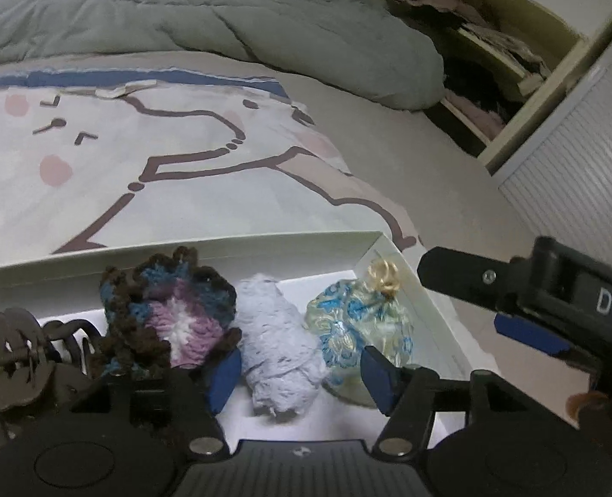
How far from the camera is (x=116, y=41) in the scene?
0.381 meters

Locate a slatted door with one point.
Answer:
[581, 157]

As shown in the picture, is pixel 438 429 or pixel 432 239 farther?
pixel 432 239

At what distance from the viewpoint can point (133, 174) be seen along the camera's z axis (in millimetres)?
238

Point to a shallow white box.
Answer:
[198, 246]

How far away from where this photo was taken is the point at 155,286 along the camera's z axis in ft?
0.407

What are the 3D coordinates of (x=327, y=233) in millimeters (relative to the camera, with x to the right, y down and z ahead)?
(15, -10, 226)

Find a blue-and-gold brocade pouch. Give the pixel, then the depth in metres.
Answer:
(362, 325), 0.204 metres

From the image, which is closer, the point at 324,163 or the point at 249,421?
the point at 249,421

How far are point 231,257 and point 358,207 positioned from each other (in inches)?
6.79

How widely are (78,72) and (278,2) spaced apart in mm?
521

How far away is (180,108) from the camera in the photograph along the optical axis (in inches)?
12.75

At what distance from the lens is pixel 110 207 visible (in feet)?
0.681

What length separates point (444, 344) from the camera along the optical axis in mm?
220

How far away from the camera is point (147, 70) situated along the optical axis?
0.372m

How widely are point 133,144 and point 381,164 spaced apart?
1.277ft

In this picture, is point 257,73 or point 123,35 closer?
point 123,35

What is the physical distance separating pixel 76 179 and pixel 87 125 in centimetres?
8.2

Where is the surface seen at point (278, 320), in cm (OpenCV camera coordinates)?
(-1.4, 3.7, 16.2)

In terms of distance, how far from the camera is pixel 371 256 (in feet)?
0.883

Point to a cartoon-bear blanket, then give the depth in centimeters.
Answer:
(130, 157), 24.8 centimeters
